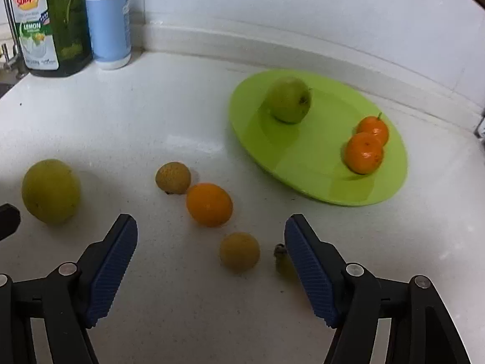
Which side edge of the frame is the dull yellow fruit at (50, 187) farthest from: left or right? Right
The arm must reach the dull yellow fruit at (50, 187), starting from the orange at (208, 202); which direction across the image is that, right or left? Left
